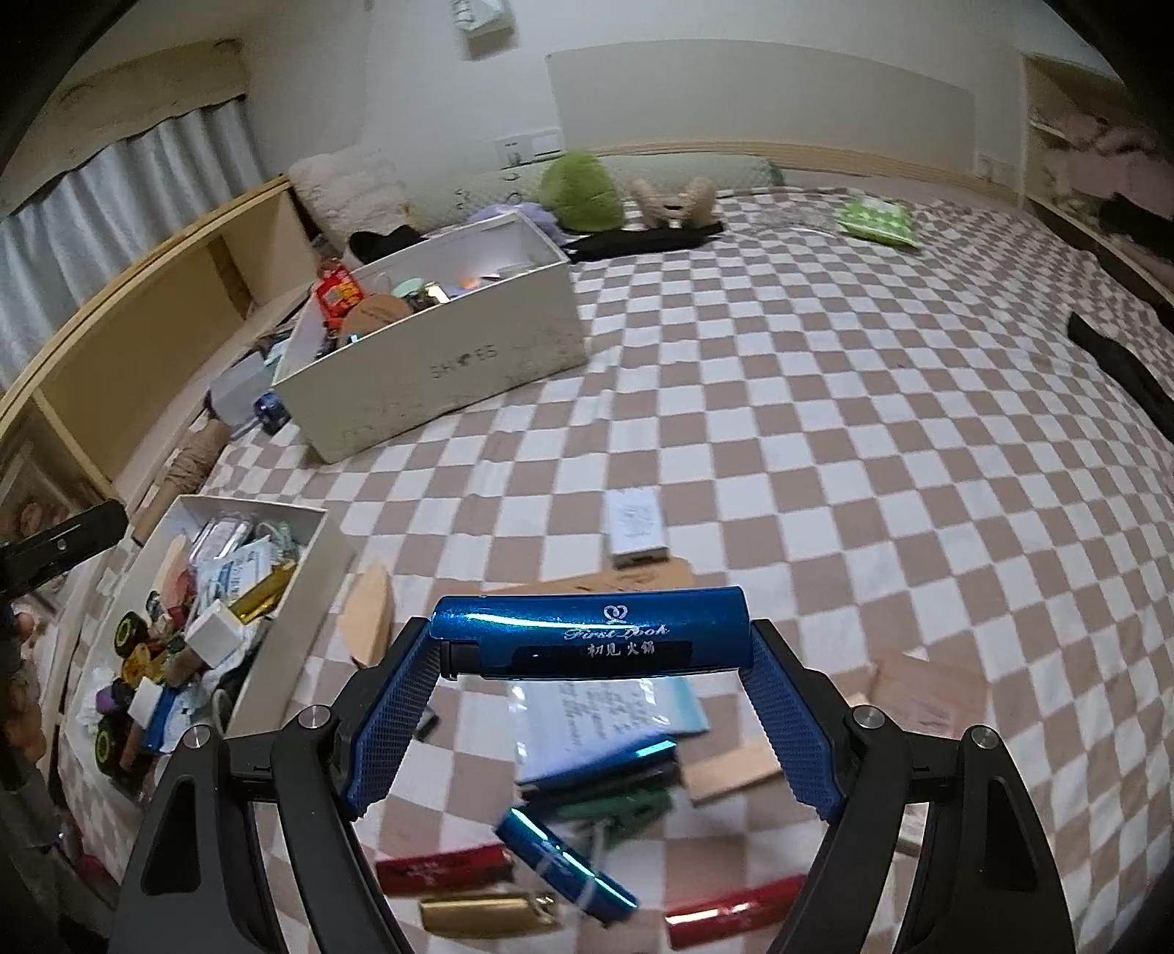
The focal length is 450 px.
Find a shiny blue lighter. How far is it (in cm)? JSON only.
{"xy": [674, 630], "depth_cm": 10.0}
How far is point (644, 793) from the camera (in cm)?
18.1
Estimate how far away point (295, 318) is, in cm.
72.5
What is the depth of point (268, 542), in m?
0.294
